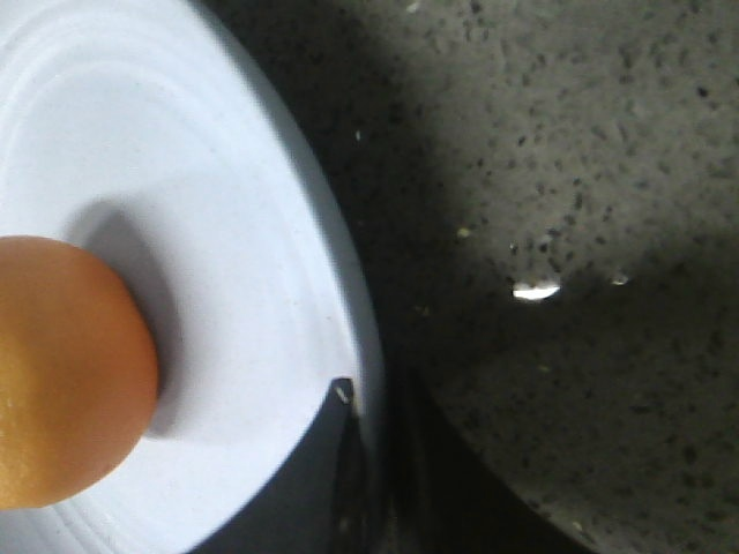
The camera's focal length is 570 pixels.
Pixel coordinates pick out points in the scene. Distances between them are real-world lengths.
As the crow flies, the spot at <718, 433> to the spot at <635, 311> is 25 mm.
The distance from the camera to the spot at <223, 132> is 134 mm.
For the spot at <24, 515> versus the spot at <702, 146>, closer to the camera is the spot at <702, 146>.
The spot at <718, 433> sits 101 mm from the camera.
